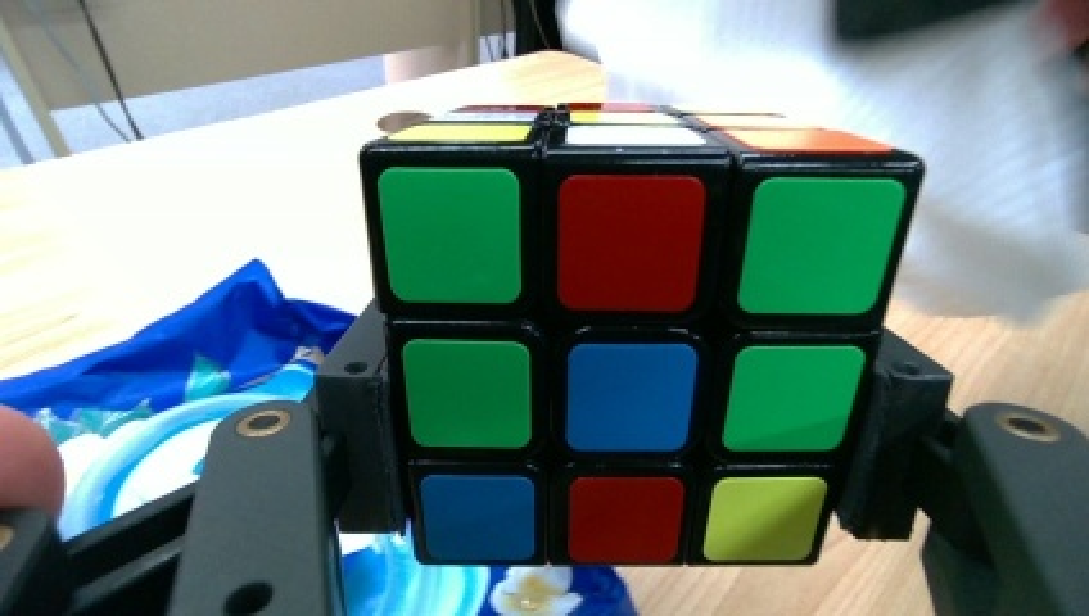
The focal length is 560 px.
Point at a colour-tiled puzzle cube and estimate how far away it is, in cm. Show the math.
Pixel: (638, 252)
Edge pixels: (386, 333), (877, 333)
Size in pixels = 877 − 386 = 491 px
Actual size ≈ 5.8 cm
Distance = focal length × actual size / size in pixels = 560 × 5.8 / 491 = 6.6 cm
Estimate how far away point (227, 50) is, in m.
1.382
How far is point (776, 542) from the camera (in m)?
0.076
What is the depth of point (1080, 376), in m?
0.258
